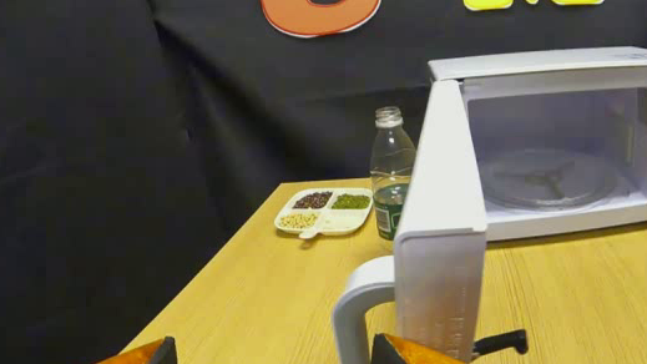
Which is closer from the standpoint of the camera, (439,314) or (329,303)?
(439,314)

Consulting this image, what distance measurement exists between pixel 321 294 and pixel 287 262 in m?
0.10

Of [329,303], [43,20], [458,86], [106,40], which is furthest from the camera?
[106,40]

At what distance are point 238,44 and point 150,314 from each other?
722mm

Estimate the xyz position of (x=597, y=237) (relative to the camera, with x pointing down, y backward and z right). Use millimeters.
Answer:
(82, -424, 358)

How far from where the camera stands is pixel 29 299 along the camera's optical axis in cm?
59.8

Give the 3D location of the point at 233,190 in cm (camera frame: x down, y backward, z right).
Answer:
(2.2, -92.1, -21.1)

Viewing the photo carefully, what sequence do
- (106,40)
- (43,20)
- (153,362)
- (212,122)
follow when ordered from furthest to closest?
1. (212,122)
2. (106,40)
3. (43,20)
4. (153,362)

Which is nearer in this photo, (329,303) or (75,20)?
(329,303)

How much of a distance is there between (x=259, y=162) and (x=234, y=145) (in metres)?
0.07

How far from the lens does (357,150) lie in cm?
83.3

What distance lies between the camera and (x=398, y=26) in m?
0.76

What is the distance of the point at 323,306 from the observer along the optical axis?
41.7cm

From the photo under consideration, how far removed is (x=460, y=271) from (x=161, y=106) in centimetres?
81.8

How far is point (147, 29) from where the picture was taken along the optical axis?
2.490 ft

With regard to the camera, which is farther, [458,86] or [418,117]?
[418,117]

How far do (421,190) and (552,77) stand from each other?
319mm

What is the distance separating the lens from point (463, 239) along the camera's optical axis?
0.12 m

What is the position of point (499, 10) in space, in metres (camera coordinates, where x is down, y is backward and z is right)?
(-0.402, -0.712, 0.380)

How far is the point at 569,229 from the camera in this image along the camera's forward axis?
0.44 metres

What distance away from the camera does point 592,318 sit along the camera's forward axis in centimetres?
30.2

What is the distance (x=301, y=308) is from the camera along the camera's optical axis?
416 mm

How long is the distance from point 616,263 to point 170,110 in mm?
869
